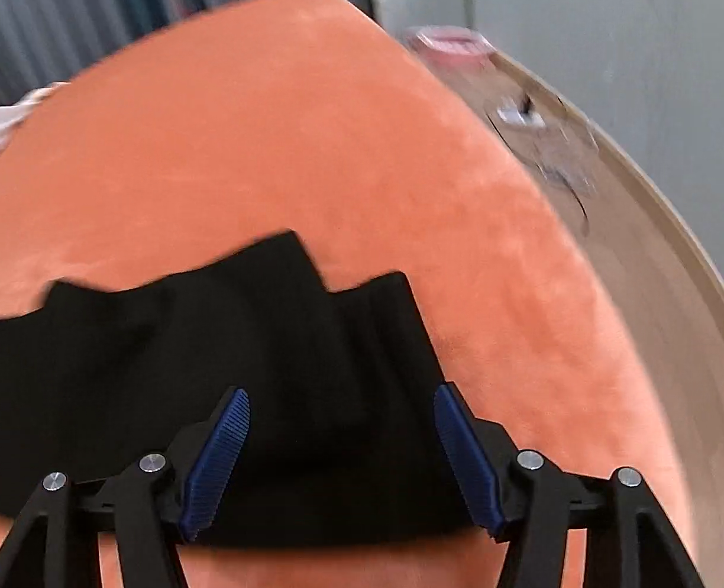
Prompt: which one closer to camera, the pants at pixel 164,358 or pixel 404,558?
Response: pixel 404,558

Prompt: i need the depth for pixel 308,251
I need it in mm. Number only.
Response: 200

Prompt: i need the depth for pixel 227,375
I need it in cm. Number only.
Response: 15.4

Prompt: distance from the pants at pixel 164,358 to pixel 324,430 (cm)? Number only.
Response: 9.3

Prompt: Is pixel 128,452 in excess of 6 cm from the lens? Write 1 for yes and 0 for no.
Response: 1

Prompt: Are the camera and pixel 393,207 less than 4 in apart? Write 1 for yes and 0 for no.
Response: 0

